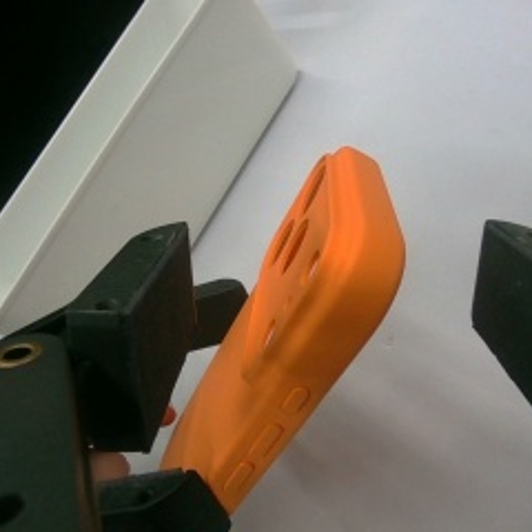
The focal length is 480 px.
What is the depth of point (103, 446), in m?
0.079
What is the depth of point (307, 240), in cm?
11.7
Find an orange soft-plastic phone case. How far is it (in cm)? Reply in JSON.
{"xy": [315, 307], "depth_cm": 9.1}
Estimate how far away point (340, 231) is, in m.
0.094
